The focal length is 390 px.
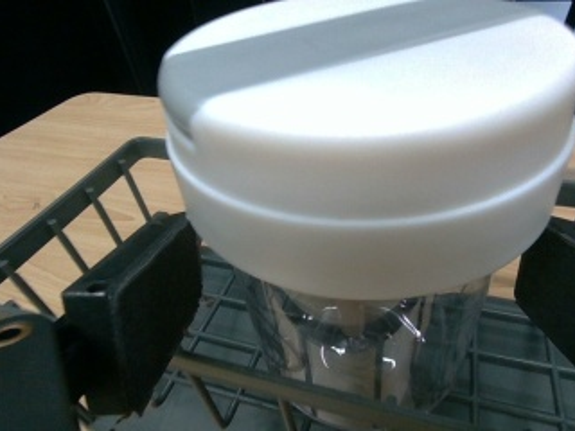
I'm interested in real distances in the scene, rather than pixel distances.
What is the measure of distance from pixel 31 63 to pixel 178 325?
3.909ft

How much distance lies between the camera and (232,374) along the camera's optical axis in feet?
0.27

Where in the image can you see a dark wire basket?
[56, 223]

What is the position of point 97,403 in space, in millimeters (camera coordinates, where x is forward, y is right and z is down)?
(69, -32, 32)

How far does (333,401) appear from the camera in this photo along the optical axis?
0.07 meters

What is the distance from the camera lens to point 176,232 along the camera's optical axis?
82 mm

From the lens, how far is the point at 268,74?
64mm

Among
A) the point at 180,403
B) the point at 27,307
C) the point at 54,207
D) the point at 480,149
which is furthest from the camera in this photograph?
the point at 27,307

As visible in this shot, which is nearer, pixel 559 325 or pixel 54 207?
pixel 559 325

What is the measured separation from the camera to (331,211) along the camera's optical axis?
0.162ft

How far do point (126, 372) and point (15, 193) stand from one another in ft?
1.16

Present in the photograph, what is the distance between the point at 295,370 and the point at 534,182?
6.9cm

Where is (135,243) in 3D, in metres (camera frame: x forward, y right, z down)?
(0.079, -0.029, 0.005)

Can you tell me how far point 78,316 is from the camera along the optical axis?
65mm

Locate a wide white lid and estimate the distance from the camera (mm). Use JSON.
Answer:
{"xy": [371, 135], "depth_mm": 50}

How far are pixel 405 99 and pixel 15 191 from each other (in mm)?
394

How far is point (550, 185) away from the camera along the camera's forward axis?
54mm

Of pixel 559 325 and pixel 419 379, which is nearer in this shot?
pixel 559 325

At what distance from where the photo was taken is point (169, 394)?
0.578 feet
